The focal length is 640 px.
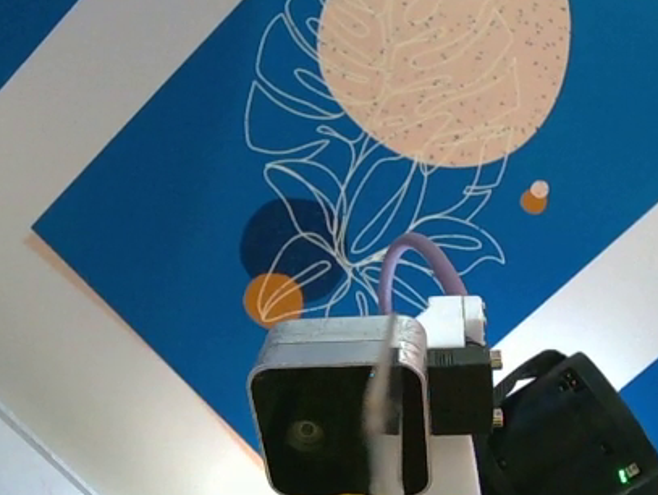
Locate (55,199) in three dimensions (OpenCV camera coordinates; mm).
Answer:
(-277, -47, 679)

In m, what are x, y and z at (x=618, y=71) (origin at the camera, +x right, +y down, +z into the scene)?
(0.273, -0.166, 0.587)

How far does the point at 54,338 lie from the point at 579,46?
60.9 centimetres

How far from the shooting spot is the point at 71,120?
66.7 centimetres

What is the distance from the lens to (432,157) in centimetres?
62.2

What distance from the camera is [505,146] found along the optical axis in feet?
2.003

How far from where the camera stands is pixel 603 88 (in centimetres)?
59.1

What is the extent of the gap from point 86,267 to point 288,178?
233 mm

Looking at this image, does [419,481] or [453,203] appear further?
[453,203]

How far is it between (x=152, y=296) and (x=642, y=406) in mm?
523

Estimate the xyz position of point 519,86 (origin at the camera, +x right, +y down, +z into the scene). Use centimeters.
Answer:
(18.2, -15.3, 60.2)

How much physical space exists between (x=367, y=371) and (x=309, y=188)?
507 mm

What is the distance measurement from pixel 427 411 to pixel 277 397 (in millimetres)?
36

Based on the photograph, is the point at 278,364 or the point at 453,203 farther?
the point at 453,203

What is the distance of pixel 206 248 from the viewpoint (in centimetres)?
66.4

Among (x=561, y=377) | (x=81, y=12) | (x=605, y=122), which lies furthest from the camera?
(x=81, y=12)

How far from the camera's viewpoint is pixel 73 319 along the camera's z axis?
69.2cm

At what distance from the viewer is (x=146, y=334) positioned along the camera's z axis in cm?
68.3

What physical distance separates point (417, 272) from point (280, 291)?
0.142 m

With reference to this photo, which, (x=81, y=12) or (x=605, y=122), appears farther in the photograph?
(x=81, y=12)

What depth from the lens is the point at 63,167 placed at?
67.4cm

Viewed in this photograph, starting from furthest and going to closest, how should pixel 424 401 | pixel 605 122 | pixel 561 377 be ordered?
pixel 605 122
pixel 561 377
pixel 424 401

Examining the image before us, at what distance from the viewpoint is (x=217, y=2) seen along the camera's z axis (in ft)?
2.082
